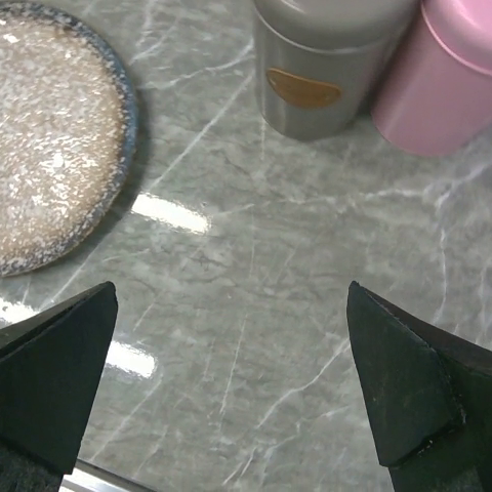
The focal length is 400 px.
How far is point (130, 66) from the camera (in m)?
0.405
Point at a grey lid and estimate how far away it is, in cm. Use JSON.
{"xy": [321, 25], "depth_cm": 22.9}
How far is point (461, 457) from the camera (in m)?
0.070
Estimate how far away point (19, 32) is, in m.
0.404
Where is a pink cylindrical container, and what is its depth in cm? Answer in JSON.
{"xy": [466, 64], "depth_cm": 24.1}
